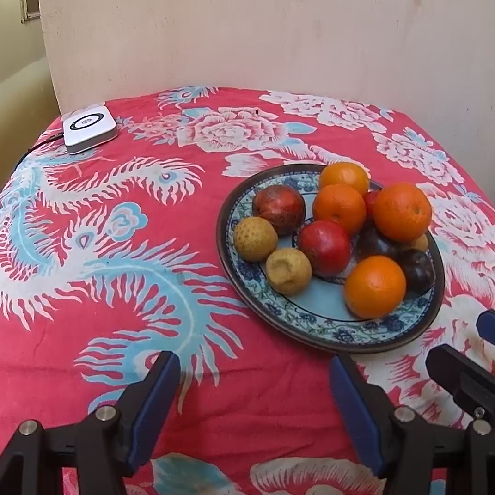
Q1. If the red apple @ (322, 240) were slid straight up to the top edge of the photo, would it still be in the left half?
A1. No.

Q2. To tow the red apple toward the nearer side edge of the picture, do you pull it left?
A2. No.

